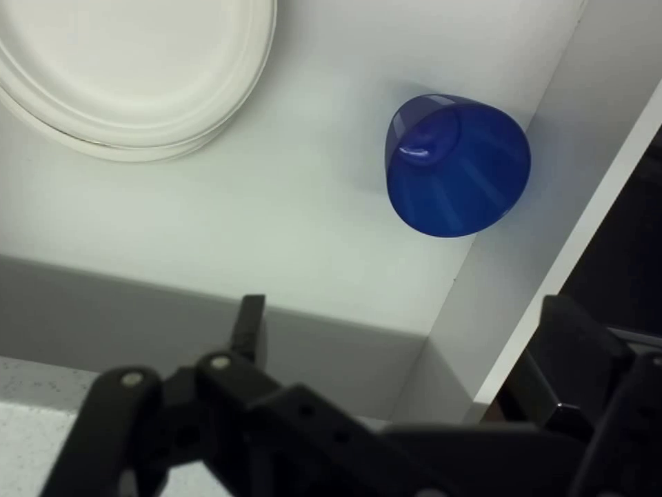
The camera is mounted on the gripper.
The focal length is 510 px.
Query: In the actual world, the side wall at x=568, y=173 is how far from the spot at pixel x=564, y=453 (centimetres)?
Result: 23.2 centimetres
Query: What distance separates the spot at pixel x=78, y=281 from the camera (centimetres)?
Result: That's 39.1 centimetres.
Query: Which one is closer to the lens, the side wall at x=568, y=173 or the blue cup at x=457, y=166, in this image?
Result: The side wall.
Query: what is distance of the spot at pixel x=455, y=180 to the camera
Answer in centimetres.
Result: About 33.5 centimetres from the camera.
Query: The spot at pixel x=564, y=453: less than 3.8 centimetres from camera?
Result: no
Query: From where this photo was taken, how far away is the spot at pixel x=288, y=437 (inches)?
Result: That's 3.4 inches.
